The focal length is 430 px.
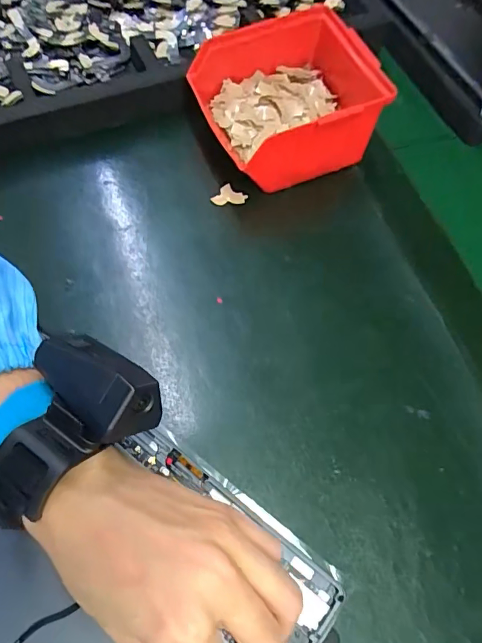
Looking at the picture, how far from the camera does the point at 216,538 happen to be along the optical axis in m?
0.178

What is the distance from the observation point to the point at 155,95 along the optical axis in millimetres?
412

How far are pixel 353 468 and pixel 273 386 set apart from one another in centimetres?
8.0

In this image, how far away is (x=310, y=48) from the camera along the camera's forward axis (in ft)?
1.425

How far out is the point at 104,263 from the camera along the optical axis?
1.164ft

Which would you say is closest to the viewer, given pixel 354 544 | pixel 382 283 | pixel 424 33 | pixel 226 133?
pixel 354 544

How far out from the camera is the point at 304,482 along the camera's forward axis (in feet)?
0.949

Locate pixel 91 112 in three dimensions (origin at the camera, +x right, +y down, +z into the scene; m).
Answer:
(-0.133, -0.178, 0.398)

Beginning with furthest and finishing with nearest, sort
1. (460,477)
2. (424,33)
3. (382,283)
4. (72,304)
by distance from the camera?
1. (424,33)
2. (382,283)
3. (72,304)
4. (460,477)

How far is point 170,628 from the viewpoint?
147 mm

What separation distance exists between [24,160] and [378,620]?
0.443 m

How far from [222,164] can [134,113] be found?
0.300 feet

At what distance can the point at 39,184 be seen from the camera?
0.382 meters

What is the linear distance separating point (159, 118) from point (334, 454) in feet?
1.065

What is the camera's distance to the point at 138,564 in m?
0.163

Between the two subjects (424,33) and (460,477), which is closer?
(460,477)

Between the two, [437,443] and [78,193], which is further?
[78,193]

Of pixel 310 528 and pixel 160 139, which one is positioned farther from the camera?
pixel 160 139

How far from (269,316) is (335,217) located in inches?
4.67

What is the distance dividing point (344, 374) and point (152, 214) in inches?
8.28

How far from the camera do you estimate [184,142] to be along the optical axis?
0.411 metres

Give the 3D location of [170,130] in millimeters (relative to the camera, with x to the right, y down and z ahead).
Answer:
(-66, -165, 411)

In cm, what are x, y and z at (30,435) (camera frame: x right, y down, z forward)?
(-10.3, 5.6, 19.5)
